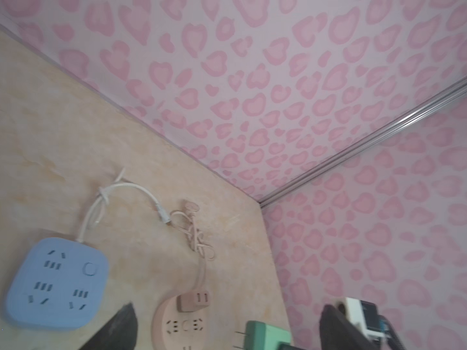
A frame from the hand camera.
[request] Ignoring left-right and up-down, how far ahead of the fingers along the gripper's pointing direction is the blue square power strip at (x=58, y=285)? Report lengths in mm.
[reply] 127mm
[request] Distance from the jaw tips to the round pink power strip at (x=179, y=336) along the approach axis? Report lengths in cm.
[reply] 16.0cm
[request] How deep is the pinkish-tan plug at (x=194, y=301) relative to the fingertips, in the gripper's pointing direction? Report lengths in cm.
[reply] 18.4cm
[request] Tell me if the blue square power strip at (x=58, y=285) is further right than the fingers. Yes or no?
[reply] no
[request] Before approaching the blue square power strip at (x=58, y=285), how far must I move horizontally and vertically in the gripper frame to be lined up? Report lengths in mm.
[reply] left by 208mm, down by 127mm
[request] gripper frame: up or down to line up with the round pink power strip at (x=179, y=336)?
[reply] down
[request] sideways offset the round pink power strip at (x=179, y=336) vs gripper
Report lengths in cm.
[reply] left by 7.9cm
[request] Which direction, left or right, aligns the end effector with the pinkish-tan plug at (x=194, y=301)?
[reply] left
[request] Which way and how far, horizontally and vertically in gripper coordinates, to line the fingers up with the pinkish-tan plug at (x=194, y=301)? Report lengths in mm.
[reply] left by 54mm, down by 224mm
